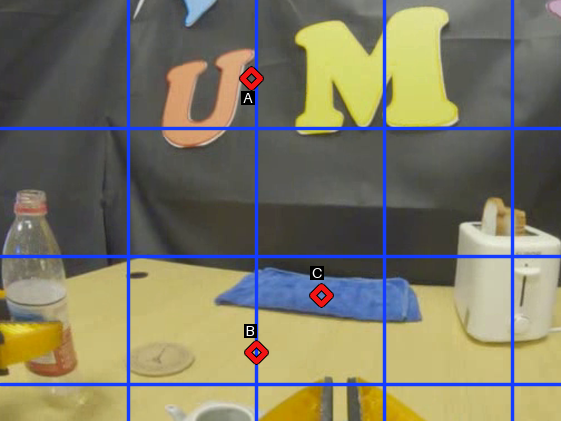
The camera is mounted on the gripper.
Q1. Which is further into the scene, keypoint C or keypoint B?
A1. keypoint C

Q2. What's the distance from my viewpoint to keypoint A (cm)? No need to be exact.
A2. approximately 94cm

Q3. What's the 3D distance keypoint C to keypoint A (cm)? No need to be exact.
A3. approximately 68cm

